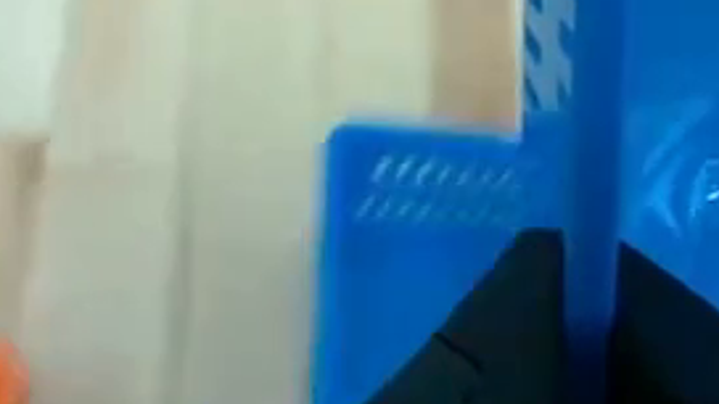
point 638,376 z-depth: 7 centimetres
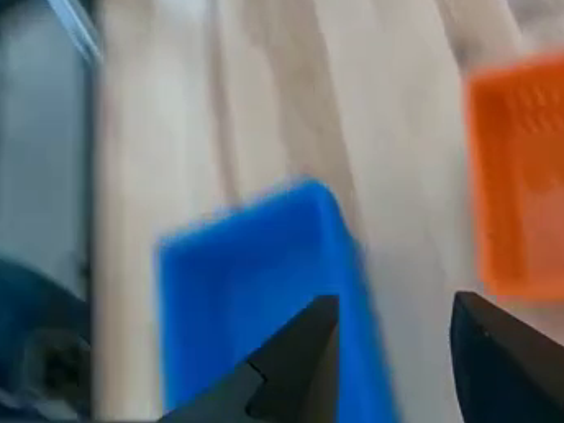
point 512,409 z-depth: 7 centimetres
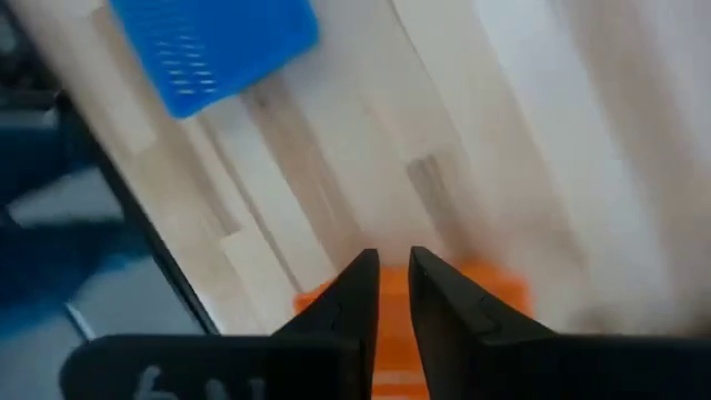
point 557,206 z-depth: 25 centimetres
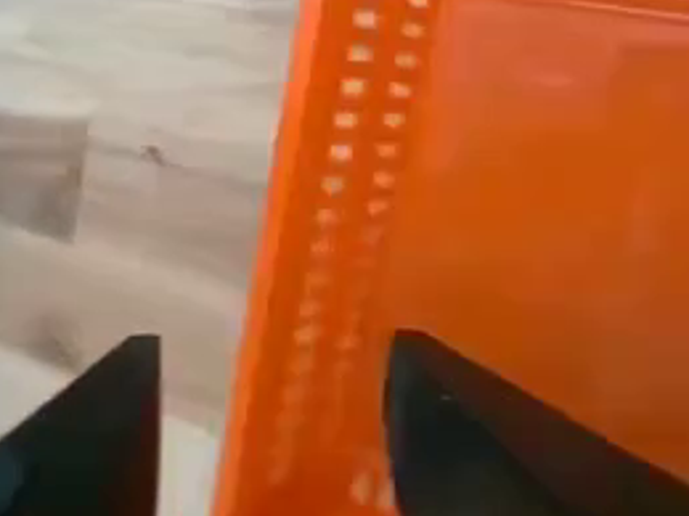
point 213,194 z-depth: 25 centimetres
